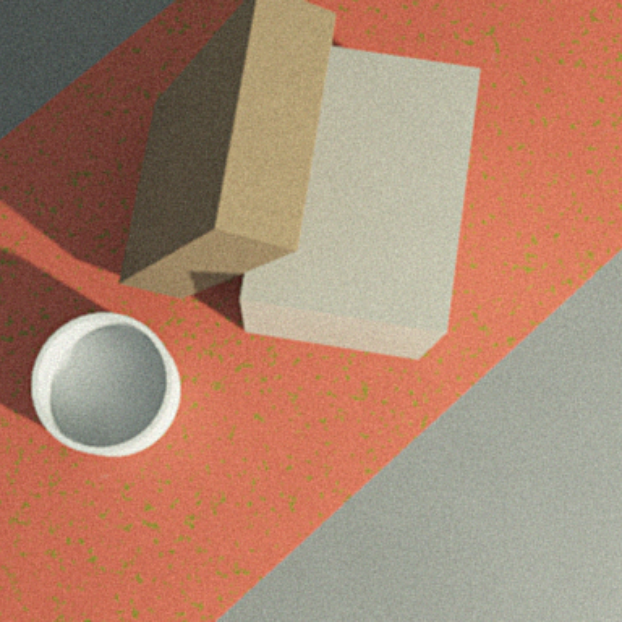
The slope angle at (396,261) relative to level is 0°.
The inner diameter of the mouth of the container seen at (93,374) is 0.052 m.
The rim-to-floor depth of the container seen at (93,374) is 0.023 m.
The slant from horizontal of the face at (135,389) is 0°.
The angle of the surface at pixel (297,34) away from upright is 66°.
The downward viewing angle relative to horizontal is 78°.
